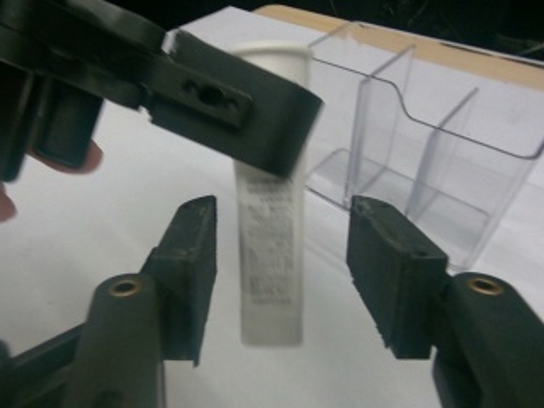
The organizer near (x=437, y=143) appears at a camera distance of 181 mm.
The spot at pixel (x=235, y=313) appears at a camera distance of 208 mm.
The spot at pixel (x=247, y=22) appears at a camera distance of 522 mm.
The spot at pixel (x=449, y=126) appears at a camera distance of 200 mm.
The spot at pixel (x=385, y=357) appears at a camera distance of 190 mm.
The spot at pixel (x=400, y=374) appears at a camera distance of 184 mm.
